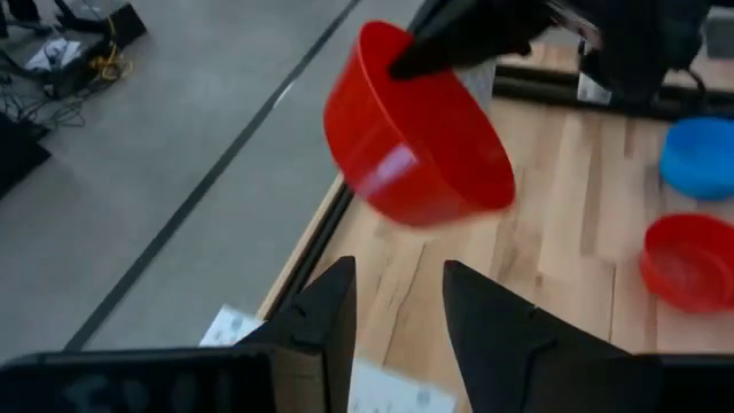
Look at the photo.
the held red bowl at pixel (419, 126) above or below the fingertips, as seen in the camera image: above
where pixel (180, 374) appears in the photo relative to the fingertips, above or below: below
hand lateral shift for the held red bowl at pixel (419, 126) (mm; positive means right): +20
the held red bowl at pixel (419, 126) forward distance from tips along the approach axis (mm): 142
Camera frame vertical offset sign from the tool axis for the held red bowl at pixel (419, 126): up
